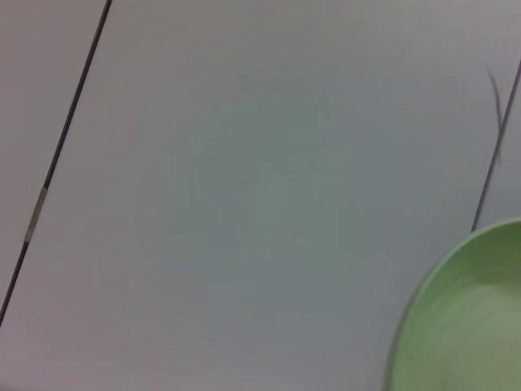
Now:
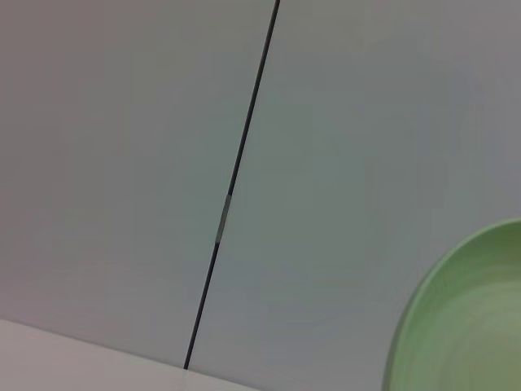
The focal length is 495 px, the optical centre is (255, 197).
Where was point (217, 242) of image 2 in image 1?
[27, 241]
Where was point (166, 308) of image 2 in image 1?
out of view
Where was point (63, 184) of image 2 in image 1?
out of view
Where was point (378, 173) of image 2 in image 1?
[211, 177]
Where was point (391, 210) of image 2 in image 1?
[222, 214]
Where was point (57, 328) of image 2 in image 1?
out of view
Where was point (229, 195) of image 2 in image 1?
[44, 187]
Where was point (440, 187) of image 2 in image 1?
[268, 195]
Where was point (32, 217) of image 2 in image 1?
out of view
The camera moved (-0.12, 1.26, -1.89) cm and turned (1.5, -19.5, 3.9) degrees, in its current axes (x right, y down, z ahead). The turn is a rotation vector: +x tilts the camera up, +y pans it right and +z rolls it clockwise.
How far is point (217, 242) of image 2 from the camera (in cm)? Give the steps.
Match in image 1: (27, 241)
Lens distortion: small
Corrected for the turn = (27, 241) rotated by (-1.5, 19.5, -3.9) degrees = (213, 258)
Disparity in y = 258 - 242 = 16 px
Pixels from centre = 258 - 197 = 61 px
Depth = (focal length · move down - pixels from centre · move ahead) / disparity = (495 · 1.26 - 61 · (-1.89)) / 16 = (623.7 - (-115.29)) / 16 = 738.99 / 16 = 46.2 cm
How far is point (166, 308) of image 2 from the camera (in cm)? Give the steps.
Match in image 1: out of view, so can't triangulate
Depth by eye ≈ 46.8 cm
